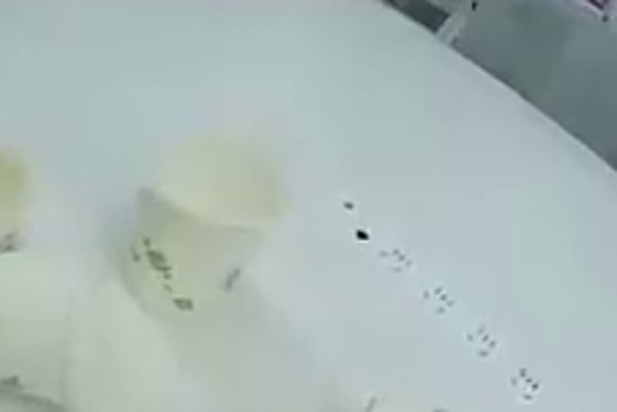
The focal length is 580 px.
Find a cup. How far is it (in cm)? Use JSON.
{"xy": [211, 206], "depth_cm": 25.8}
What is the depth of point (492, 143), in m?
0.677
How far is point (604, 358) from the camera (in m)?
0.398
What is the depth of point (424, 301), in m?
0.382
